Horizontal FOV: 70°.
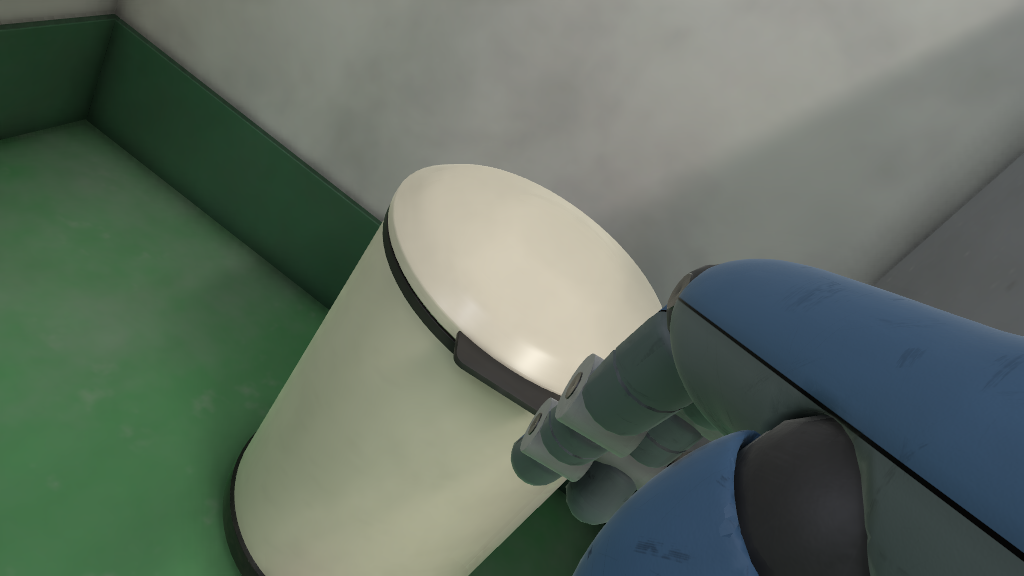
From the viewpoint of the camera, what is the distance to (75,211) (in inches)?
32.66

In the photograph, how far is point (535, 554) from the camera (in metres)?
0.84

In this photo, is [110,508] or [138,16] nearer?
[110,508]

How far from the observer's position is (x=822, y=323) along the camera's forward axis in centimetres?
12.9

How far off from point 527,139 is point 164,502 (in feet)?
1.61

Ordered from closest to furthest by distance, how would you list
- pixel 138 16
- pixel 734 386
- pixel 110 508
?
pixel 734 386 < pixel 110 508 < pixel 138 16

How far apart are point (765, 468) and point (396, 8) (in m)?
0.74

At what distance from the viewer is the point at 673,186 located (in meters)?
0.75

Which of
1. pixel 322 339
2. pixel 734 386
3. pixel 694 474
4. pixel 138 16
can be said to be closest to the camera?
pixel 694 474

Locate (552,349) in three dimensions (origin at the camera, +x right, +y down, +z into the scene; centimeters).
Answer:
(2.6, 3.9, 46.5)

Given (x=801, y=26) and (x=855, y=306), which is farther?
(x=801, y=26)

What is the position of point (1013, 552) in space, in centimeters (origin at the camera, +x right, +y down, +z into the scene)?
(5.2, 2.7, 7.6)

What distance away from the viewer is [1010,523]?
0.255ft

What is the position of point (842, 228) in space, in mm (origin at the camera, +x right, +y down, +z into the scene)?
(319, -57, 710)

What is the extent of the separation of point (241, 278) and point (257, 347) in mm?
110

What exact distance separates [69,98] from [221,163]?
7.76 inches

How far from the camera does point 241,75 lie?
857 mm

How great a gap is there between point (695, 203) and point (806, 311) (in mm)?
631

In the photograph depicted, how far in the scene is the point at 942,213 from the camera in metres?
0.68

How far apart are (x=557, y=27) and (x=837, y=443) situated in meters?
0.67

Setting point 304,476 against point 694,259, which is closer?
point 304,476

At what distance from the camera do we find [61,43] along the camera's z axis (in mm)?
824

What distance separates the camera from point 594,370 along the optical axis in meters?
0.25
